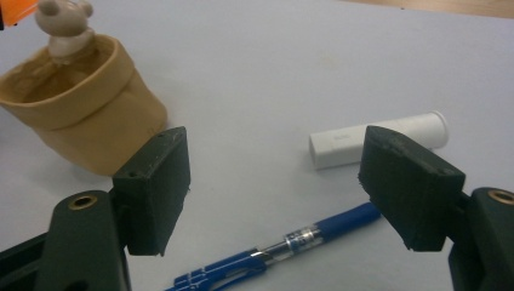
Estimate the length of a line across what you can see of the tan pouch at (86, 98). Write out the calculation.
True span ≈ 7.5 cm
Edge pixels: (42, 139), (130, 59)
Apparent span = √((130 − 42)² + (139 − 59)²) = 119 px
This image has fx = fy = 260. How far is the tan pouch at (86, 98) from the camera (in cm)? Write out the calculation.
Distance = focal length × true span ÷ apparent span = 260 × 7.5 ÷ 119 = 16.4 cm
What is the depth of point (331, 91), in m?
0.236
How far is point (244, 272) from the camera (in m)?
0.146
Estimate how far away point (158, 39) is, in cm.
32.9
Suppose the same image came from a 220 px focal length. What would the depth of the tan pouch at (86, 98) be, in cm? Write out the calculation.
Distance = focal length × true span ÷ apparent span = 220 × 7.5 ÷ 119 = 13.9 cm
